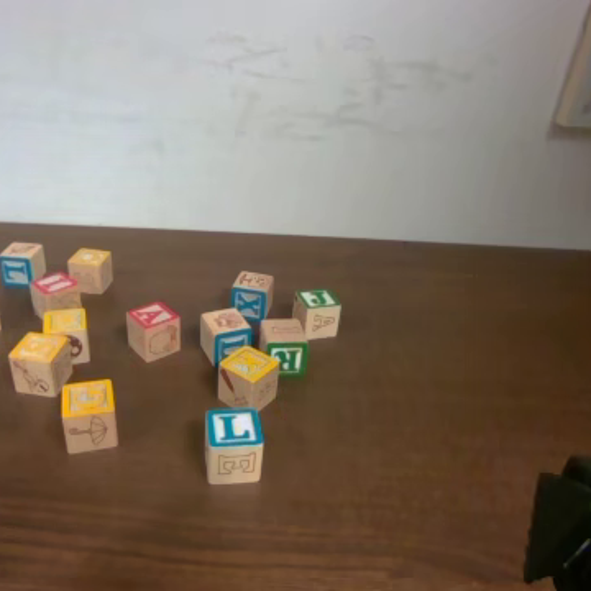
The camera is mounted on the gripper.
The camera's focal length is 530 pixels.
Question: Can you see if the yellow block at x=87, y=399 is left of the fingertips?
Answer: yep

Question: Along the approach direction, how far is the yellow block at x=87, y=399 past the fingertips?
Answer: The yellow block at x=87, y=399 is 7.7 inches ahead.

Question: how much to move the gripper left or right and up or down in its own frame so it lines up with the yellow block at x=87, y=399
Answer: Move the gripper 3.5 inches left and 4.8 inches down.

